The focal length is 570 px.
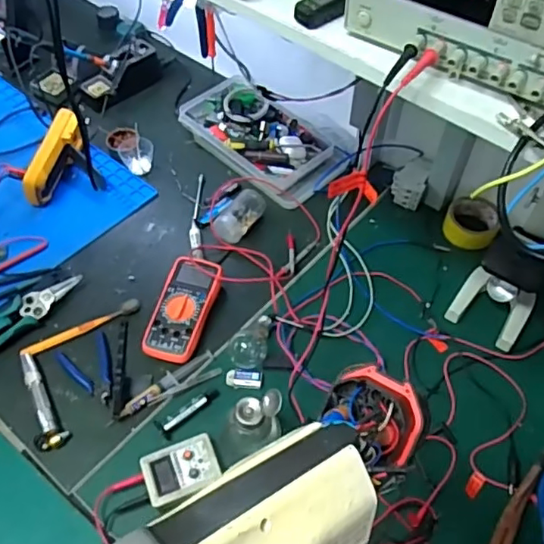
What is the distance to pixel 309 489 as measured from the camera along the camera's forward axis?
0.977 feet

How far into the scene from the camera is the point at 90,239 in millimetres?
1034

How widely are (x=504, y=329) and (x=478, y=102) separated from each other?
0.518 meters

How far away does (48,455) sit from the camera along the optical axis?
0.784 metres

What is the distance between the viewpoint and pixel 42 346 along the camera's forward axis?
88.0cm

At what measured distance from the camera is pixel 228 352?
0.874m

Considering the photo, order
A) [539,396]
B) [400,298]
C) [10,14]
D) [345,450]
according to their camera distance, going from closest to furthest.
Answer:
[345,450], [539,396], [400,298], [10,14]

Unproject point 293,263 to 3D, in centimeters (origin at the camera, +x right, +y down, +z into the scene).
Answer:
(3.7, -1.5, 98.4)

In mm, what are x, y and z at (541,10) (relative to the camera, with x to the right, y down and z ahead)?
(200, -194, 427)

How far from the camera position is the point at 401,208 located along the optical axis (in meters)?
1.098

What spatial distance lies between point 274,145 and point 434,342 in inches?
19.46

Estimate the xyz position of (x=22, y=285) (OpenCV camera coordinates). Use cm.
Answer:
(-41.5, 2.2, 95.3)

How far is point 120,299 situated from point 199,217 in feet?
0.705

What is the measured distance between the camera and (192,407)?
32.39 inches

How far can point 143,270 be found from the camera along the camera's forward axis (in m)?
0.995

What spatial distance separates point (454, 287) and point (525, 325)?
0.407ft

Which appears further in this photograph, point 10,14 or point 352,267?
point 10,14

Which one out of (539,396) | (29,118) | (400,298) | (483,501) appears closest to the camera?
(483,501)

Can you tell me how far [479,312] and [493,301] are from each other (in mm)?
33

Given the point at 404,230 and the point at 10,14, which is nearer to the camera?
the point at 404,230

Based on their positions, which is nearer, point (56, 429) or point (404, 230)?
point (56, 429)

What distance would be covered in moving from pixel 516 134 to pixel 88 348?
0.682 meters

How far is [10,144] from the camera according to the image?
3.987 feet
